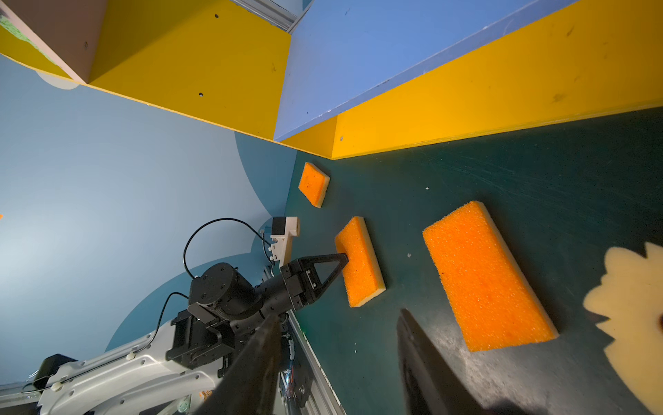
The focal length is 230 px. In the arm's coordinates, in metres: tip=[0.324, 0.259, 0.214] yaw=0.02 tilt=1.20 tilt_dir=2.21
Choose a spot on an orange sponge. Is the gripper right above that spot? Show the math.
Orange sponge: pixel (500, 314)
Going straight down, the gripper lands at: (518, 306)
Offset right in the image ≈ -0.015 m
Offset up in the image ≈ -0.007 m
Image right, in the arm's axes = (cos(yaw), sin(yaw)) = (cos(0.02), sin(0.02)) = (1.000, 0.020)
Image up, in the arm's axes = (-sin(yaw), cos(yaw)) = (-0.020, 1.000)
Move = offset right * image right + offset up * image up = -0.015 * (1.000, 0.020) + (-0.007) * (-0.020, 1.000) = (-0.015, -0.007) m
New position = tip + move = (0.324, 0.259) + (-0.015, -0.007) = (0.309, 0.252) m
Length of the move = sqrt((-0.015)^2 + (-0.007)^2) = 0.017 m
Lined up (within 0.02 m)? 0.017 < 0.02, so yes
